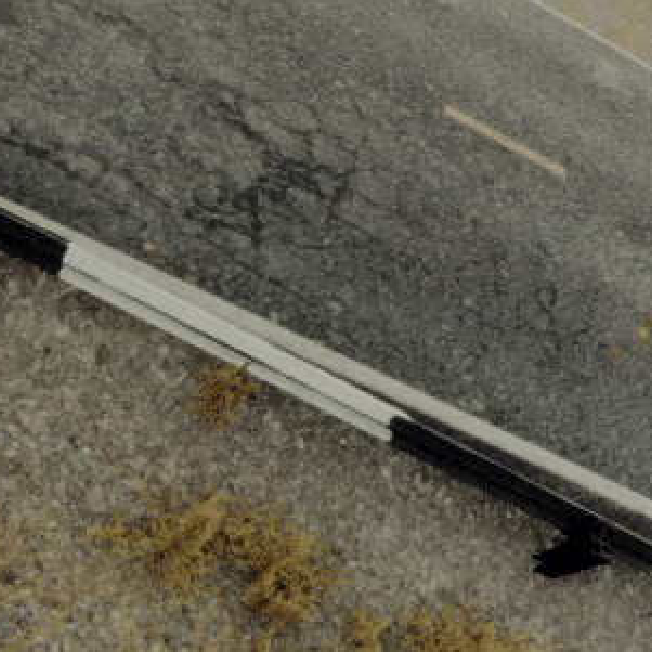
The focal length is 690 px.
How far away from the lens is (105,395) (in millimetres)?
4543

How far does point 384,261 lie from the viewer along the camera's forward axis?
6355 mm

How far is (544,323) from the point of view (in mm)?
6910

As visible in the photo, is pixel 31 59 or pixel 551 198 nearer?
pixel 31 59

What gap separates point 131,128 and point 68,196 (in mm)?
942

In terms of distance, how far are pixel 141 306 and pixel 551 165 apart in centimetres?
542

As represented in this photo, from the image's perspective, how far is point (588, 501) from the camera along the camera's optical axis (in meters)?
6.08

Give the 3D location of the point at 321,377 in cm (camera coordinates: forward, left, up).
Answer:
(475, 5, -36)

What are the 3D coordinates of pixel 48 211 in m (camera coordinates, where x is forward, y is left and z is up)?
(4.98, 2.03, 0.84)

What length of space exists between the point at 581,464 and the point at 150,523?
3.84m

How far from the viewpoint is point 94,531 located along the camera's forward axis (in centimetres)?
384

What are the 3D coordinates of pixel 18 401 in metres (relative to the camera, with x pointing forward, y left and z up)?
(4.20, 1.99, -0.47)

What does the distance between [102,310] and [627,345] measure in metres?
4.99

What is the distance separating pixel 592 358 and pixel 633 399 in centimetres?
51

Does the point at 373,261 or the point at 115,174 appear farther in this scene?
the point at 373,261

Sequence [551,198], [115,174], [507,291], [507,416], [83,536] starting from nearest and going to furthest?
1. [83,536]
2. [115,174]
3. [507,416]
4. [507,291]
5. [551,198]

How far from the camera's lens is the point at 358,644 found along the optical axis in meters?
4.43

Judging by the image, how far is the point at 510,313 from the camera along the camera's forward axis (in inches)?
266

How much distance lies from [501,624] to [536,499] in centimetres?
94

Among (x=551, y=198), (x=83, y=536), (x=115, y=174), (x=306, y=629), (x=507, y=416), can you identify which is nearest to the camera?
(x=83, y=536)

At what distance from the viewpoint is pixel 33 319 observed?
4581mm

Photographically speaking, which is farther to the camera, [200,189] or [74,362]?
[200,189]

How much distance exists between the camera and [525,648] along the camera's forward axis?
4.75 metres
